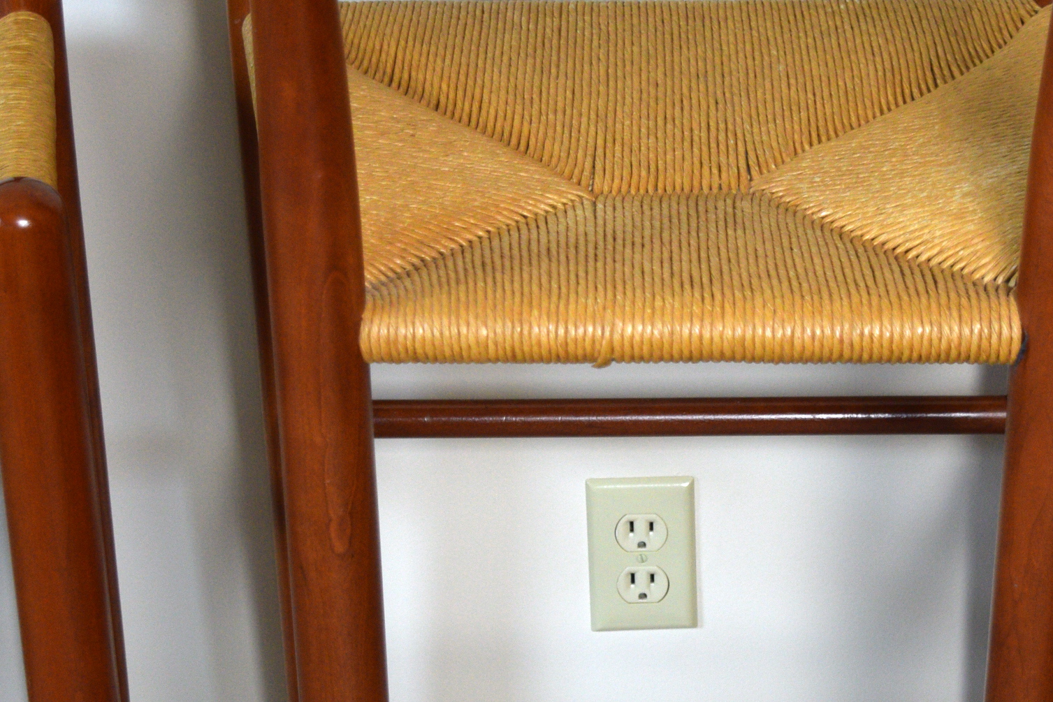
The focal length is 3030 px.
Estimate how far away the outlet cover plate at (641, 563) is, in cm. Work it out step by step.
Endpoints: (641, 478), (641, 629)
Real size ≈ 9.9 cm
Size in pixels = 629 - 478 = 151 px
Distance from the camera = focal length * real size / size in pixels = 3030 * 9.9 / 151 = 198.7 cm
